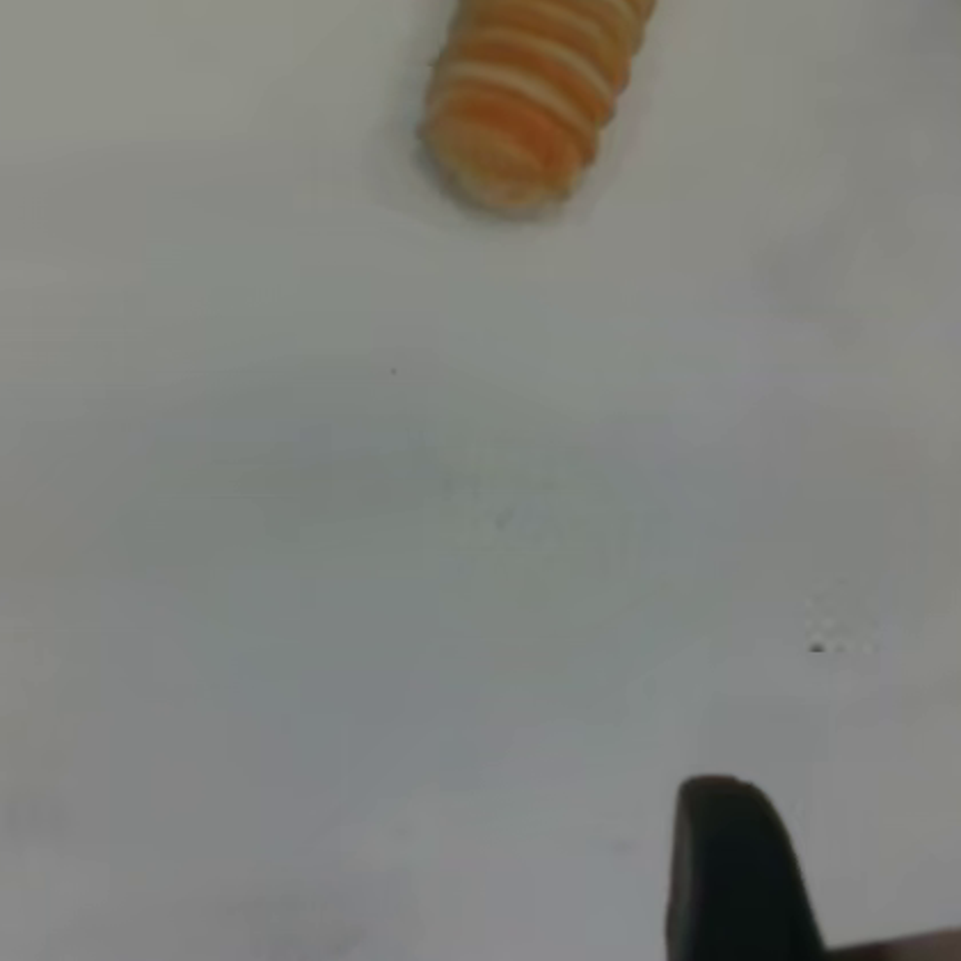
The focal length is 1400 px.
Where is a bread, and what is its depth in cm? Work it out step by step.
Pixel: (536, 90)
Edges: (438, 55), (613, 118)
Span in pixels = √((613 - 438)² + (118 - 55)²) = 186 px
Physical span ≈ 6.1 cm
Depth = focal length × physical span / span in pixels = 1400 × 6.1 / 186 = 45.9 cm
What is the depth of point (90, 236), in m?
0.473
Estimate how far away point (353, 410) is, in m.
0.461
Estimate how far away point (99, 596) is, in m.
0.433
